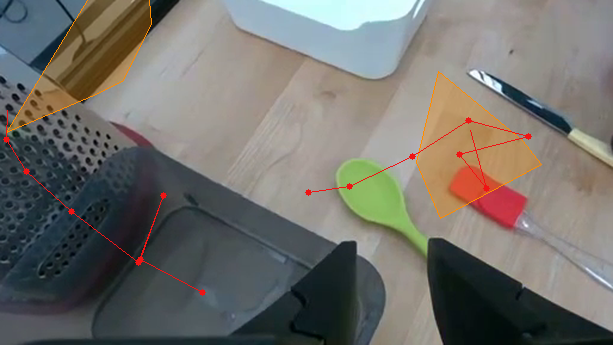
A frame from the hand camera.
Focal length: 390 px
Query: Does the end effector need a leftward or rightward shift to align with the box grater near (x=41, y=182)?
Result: Easy: left.
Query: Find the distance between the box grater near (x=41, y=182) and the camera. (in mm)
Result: It's 225 millimeters away.
